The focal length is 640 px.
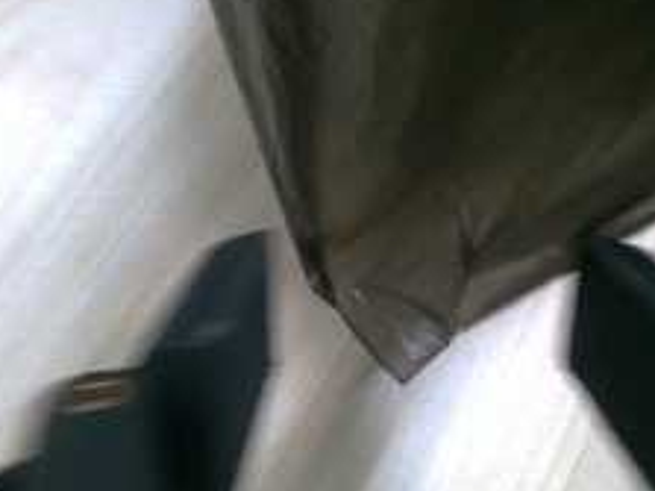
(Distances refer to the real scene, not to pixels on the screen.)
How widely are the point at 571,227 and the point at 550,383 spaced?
0.288 ft

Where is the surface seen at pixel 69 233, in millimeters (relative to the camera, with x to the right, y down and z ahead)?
(-61, -3, 155)

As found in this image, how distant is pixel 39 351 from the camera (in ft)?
0.476

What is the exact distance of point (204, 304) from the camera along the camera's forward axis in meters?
0.080

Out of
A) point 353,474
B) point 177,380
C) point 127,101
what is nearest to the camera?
point 177,380

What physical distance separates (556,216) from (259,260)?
4.2 centimetres

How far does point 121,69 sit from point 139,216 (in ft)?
0.138

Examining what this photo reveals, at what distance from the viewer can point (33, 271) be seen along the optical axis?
0.494 feet

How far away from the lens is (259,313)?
0.292 feet

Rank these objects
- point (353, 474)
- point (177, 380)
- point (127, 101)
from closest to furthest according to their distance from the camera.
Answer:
point (177, 380) → point (353, 474) → point (127, 101)

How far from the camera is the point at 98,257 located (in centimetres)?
15.4

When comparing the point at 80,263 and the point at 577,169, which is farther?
the point at 80,263

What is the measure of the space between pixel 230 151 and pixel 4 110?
0.182 ft

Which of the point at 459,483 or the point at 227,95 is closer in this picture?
the point at 459,483

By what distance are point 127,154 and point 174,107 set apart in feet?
0.059

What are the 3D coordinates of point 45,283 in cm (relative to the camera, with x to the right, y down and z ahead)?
(-6.4, 0.9, 15.0)

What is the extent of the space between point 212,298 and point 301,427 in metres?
0.077

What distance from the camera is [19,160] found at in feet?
0.520

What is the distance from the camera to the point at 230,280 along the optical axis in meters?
0.086

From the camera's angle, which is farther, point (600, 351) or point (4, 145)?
point (4, 145)

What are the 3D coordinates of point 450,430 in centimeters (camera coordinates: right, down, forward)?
(3.0, 4.5, 15.5)

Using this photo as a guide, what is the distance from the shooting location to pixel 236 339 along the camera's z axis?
7.8 centimetres

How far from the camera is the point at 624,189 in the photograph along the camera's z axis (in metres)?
0.080
